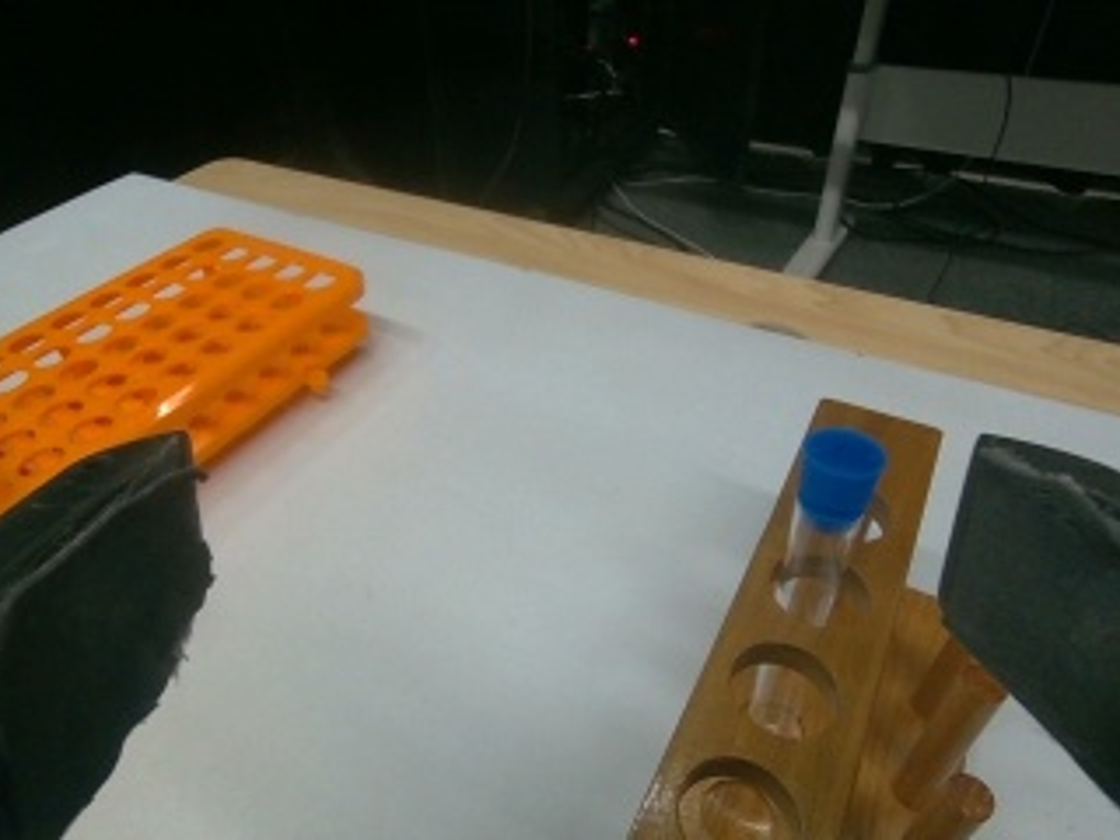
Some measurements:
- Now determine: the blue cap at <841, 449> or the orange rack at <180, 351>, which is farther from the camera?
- The orange rack
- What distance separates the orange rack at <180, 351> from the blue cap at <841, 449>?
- Approximately 29 centimetres
